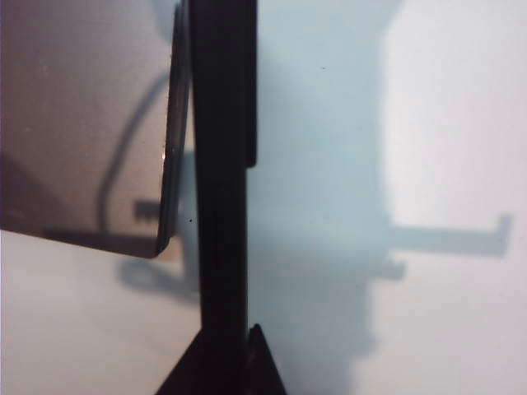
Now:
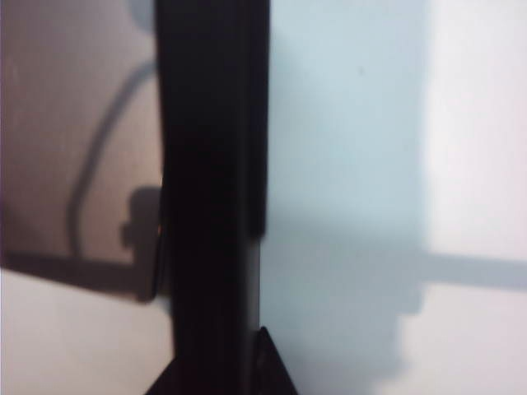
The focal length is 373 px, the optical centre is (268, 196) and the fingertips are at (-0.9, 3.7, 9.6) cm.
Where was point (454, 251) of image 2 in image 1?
[413, 224]
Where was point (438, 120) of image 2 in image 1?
[393, 110]
